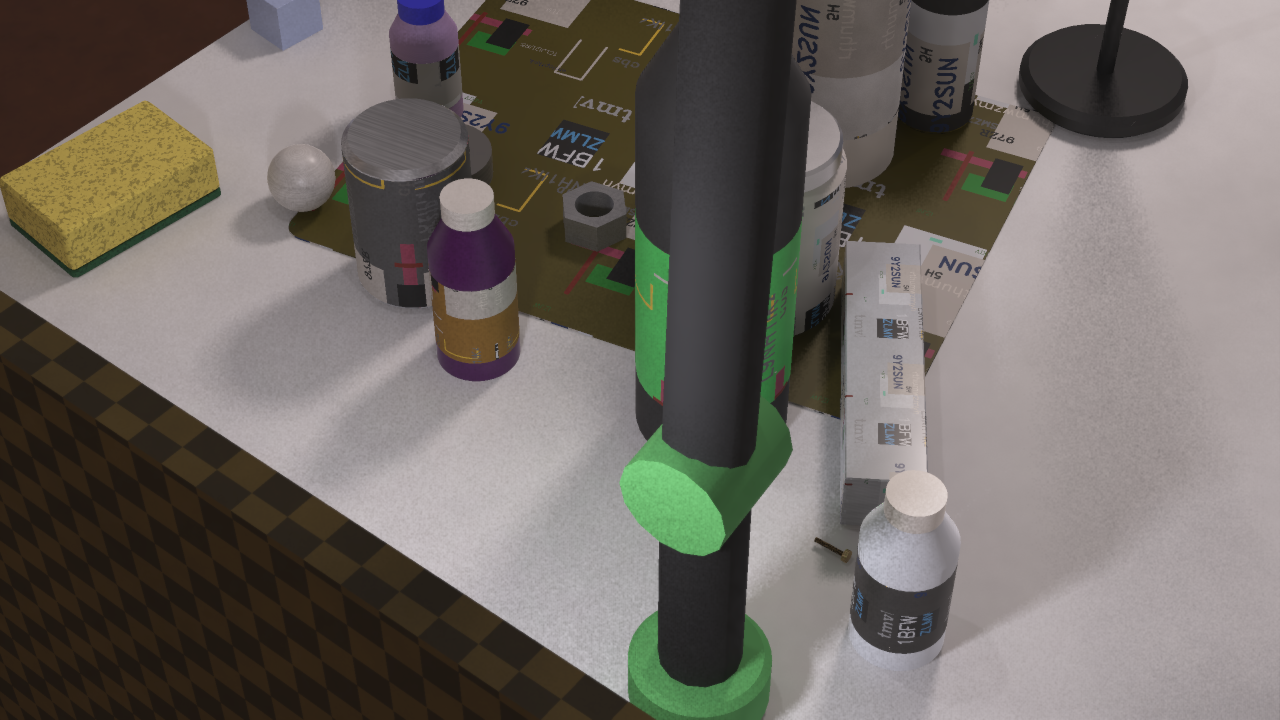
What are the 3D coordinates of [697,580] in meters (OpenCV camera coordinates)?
(0.027, 0.102, 0.954)

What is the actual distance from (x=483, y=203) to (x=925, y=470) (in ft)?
0.927

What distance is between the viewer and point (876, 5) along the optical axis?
123.0 cm

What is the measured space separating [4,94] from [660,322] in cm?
177.6

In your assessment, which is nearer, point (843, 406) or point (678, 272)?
point (678, 272)

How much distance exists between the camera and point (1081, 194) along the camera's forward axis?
4.354 feet

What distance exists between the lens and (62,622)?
2.594 ft

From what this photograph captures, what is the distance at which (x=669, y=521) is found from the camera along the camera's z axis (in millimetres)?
917

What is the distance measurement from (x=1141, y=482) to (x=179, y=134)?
2.075 ft

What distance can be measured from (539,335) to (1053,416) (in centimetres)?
30.7

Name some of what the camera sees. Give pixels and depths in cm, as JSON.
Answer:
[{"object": "sponge", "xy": [110, 188], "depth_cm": 127.1}, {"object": "ball", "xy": [301, 177], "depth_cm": 128.2}]

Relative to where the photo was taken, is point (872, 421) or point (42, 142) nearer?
point (872, 421)

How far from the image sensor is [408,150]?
1.184 m

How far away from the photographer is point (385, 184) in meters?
1.175

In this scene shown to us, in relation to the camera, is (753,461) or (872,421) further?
(872,421)

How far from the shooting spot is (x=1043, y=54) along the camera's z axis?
1.400m

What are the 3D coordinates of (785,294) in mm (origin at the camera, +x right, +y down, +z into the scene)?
(77, -35, 1088)

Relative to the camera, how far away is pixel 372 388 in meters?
1.205
